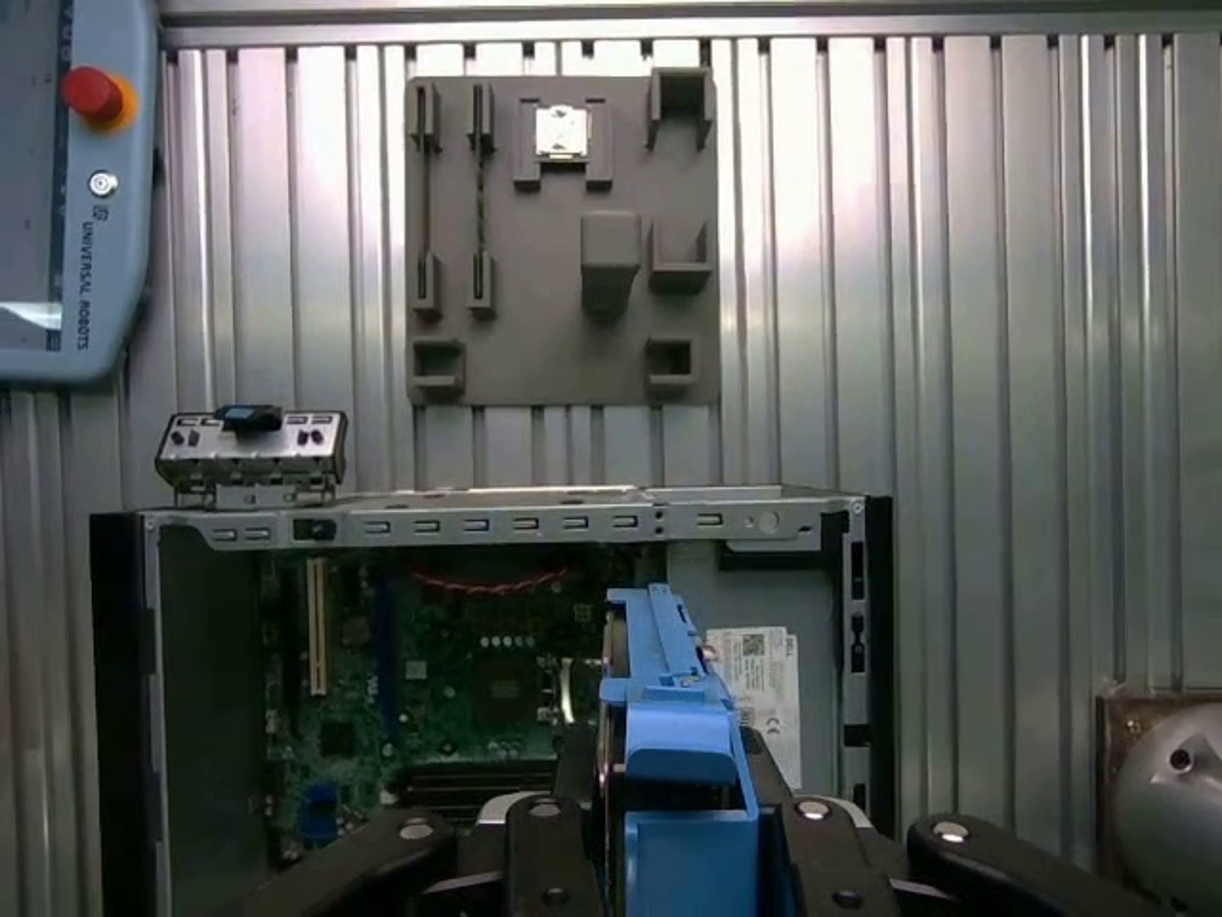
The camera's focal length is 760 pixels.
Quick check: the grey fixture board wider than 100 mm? Yes
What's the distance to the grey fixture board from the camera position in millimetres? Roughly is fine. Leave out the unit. 497
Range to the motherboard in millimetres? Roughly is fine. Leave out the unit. 490
